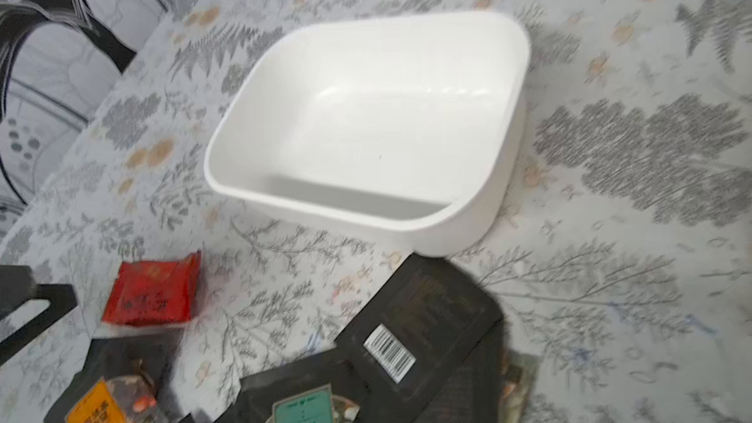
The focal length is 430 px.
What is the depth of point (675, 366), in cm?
21.5
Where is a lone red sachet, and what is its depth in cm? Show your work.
Pixel: (152, 289)
Opposite edges: (150, 260), (154, 326)
Size in the image = sqrt((154 - 150)^2 + (326 - 260)^2) = 66 px
Actual size: about 5.8 cm
Depth = focal length * actual size / size in the image = 430 * 5.8 / 66 = 37.8 cm
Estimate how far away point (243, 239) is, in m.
0.38
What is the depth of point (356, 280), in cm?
31.5
